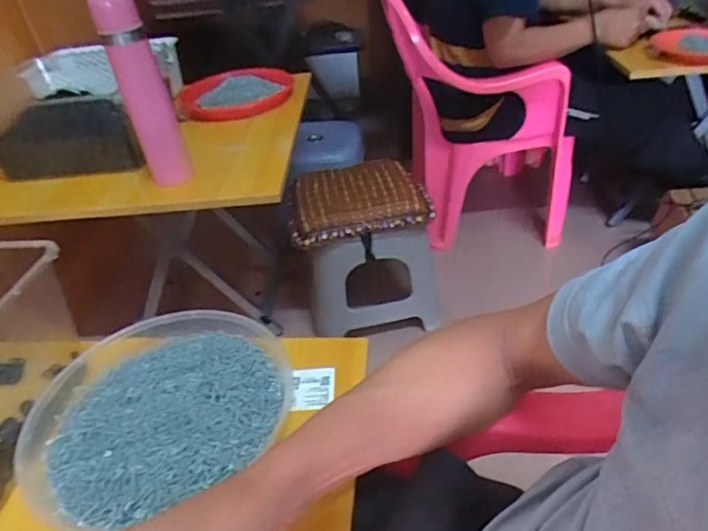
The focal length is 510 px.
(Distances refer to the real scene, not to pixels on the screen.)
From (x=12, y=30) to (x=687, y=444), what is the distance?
144.3cm

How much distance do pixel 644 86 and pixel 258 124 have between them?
940mm

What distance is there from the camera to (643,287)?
0.979ft

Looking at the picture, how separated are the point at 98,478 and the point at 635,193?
145.3 cm

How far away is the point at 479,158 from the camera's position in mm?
1332

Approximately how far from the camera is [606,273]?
1.129ft

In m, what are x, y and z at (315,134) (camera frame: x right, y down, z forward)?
(-0.109, -0.370, 1.445)

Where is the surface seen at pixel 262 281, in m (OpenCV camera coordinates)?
(-0.261, 0.045, 1.445)

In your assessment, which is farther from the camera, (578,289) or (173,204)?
(173,204)

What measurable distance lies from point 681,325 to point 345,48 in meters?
2.095

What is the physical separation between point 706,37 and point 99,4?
122.1cm

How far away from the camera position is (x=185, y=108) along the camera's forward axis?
1.040 m

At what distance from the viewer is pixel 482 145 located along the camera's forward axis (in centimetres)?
128.5

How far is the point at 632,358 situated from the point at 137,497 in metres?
0.372

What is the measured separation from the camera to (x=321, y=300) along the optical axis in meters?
1.175

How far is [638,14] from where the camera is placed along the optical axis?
120.6cm

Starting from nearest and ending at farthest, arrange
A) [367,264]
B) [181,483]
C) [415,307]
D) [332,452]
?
1. [332,452]
2. [181,483]
3. [367,264]
4. [415,307]

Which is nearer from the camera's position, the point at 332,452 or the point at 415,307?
the point at 332,452

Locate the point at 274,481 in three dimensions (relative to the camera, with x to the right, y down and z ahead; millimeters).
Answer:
(-49, 134, 314)

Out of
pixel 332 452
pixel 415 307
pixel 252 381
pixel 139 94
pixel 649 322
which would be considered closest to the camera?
pixel 649 322

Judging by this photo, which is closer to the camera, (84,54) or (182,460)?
(182,460)

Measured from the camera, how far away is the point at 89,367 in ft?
1.653

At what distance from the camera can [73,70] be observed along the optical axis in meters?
1.253
